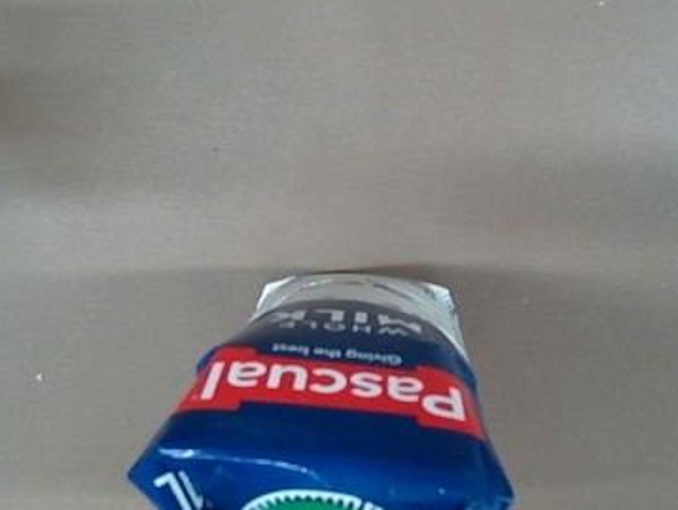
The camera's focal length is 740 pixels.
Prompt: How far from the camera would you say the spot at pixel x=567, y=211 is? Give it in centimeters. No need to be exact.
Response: 30

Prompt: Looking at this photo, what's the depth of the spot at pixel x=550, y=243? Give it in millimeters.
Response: 302

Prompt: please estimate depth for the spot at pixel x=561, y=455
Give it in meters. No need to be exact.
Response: 0.31

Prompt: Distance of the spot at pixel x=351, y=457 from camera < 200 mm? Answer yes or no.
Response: yes

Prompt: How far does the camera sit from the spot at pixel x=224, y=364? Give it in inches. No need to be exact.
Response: 6

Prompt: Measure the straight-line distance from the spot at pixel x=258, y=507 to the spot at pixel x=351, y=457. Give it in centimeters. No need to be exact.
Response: 2

